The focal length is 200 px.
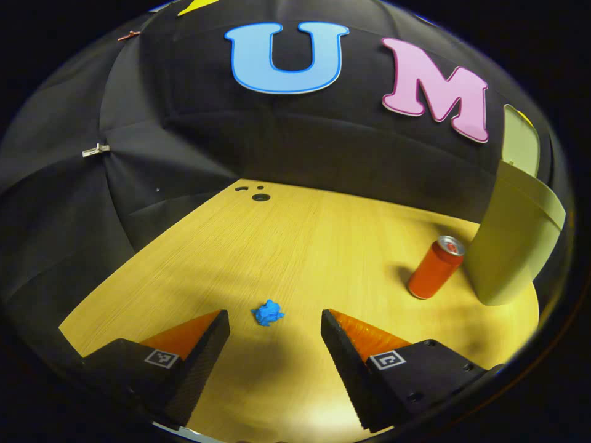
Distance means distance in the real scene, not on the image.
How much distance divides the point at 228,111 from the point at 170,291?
0.548 m

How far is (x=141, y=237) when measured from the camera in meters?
0.560

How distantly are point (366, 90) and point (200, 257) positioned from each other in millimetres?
580

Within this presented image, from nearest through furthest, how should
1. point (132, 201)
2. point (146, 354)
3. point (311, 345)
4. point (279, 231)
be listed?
1. point (146, 354)
2. point (311, 345)
3. point (279, 231)
4. point (132, 201)

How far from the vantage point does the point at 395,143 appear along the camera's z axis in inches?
17.74

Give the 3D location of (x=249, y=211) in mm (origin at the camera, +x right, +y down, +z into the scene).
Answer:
(-116, -28, 488)

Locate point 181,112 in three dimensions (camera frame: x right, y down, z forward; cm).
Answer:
(-35.9, -41.7, 47.8)

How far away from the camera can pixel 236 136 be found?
53.1cm

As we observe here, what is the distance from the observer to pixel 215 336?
0.106m

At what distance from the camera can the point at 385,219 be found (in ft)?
1.675

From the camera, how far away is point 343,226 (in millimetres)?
461

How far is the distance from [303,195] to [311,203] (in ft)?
0.187

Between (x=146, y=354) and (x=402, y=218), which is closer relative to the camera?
(x=146, y=354)

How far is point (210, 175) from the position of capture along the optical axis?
0.619m

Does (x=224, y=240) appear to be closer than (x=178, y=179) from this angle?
Yes

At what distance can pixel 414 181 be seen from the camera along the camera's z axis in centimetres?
51.0

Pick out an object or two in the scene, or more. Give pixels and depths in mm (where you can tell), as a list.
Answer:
- crumpled paper (268,313): 231 mm
- bin (514,246)
- counter (273,246): 374 mm
- can (434,267): 235 mm
- raised lid (521,143)

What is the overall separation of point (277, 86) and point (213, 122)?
238 mm
